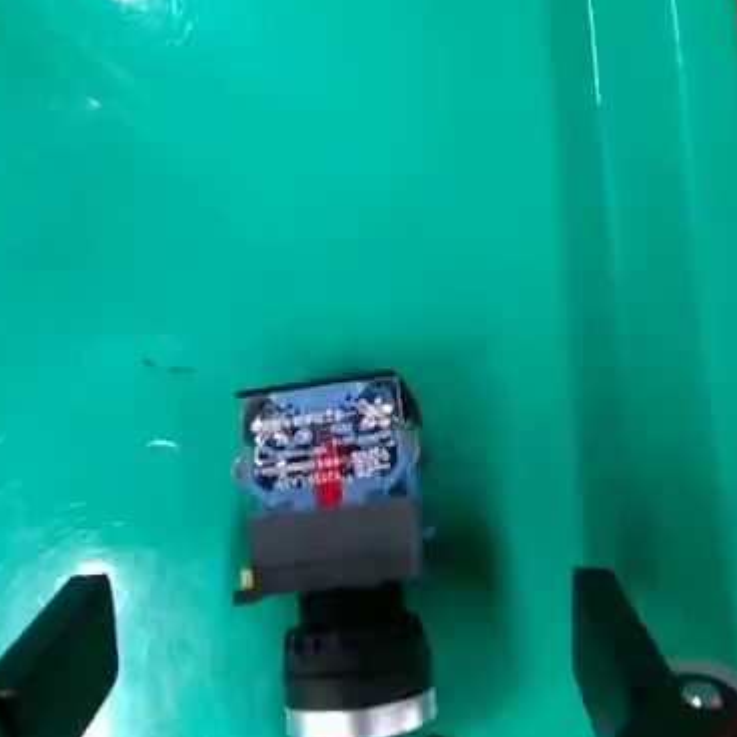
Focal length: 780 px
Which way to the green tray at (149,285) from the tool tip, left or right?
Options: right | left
left
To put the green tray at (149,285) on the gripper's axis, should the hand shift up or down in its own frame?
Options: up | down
up
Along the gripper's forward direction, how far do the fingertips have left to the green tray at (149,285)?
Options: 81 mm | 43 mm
43 mm
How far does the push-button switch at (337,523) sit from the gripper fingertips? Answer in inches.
0.6 in
